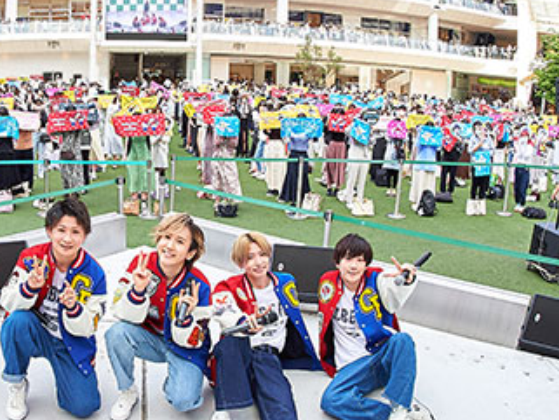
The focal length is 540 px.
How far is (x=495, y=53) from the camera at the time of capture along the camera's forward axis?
119 ft

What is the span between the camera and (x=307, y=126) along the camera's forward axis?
9558 millimetres

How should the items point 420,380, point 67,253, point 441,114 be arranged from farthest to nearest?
1. point 441,114
2. point 420,380
3. point 67,253

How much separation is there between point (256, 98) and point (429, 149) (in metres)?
5.67

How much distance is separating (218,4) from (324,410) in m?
31.4

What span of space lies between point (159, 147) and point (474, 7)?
32.3m

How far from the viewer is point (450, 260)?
24.6ft

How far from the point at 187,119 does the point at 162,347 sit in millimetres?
12194

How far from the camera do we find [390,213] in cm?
1007

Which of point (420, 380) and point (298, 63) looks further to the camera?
point (298, 63)

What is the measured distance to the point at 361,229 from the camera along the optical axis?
8700 millimetres

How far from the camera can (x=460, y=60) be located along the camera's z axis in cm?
3484

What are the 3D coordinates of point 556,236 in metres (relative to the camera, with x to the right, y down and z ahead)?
(3.08, 0.26, 7.31)

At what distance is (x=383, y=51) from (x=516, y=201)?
2221 centimetres

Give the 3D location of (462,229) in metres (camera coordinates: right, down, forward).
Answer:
(2.78, 0.26, 9.69)

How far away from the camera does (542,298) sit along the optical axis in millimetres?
4910

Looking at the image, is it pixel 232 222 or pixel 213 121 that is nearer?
pixel 232 222

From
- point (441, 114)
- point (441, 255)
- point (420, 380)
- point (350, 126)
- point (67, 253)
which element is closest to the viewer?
point (67, 253)

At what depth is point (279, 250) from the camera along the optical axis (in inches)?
203

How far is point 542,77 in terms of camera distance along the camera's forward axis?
88.3 feet

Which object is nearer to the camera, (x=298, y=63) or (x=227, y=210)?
(x=227, y=210)

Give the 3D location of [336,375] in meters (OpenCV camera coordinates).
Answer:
(0.32, 1.04, 3.76)

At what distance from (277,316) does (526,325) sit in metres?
2.30
